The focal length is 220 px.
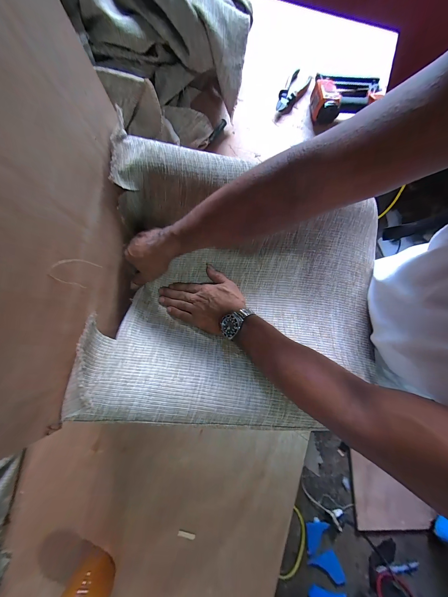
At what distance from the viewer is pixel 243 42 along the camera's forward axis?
0.52 m

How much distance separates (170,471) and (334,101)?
0.98 meters

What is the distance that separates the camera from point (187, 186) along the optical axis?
0.39 metres

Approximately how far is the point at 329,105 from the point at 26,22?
0.64 meters

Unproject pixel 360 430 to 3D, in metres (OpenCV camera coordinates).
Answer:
(0.148, 0.143, 0.236)

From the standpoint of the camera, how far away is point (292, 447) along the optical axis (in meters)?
0.53

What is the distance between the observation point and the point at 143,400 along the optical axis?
31.7 cm

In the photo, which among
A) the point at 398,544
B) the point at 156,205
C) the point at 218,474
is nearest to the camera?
the point at 156,205

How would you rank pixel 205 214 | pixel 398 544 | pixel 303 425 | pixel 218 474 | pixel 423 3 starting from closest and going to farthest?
pixel 205 214
pixel 303 425
pixel 218 474
pixel 423 3
pixel 398 544

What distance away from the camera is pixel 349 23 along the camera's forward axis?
74.1 centimetres

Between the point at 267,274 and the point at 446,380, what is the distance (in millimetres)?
294

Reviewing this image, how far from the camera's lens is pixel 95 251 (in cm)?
33.5

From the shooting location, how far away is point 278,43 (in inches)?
33.15

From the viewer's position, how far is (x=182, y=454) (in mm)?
491

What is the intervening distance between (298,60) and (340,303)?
3.649ft

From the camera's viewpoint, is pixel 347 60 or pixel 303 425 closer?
pixel 303 425

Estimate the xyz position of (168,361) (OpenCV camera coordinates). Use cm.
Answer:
(-9.2, 10.4, 36.0)

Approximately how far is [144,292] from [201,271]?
123 mm

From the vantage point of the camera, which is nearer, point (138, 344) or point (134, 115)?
point (138, 344)

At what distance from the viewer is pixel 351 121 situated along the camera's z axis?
221mm

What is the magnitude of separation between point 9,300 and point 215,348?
27.9 cm

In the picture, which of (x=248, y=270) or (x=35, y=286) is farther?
(x=248, y=270)

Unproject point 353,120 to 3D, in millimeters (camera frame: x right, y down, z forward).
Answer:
(129, -178, 218)
